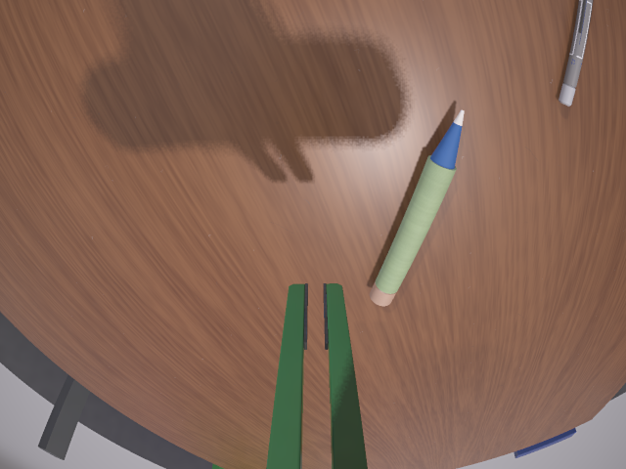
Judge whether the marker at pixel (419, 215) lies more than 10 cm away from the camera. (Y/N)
Y.

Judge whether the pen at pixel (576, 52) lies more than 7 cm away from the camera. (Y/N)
Y.

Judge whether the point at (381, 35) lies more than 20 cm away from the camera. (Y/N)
N.

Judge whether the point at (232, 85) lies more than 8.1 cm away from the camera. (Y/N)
Y.

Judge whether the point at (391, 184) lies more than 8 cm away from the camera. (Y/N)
Y.

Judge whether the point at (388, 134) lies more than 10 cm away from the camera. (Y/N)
Y.

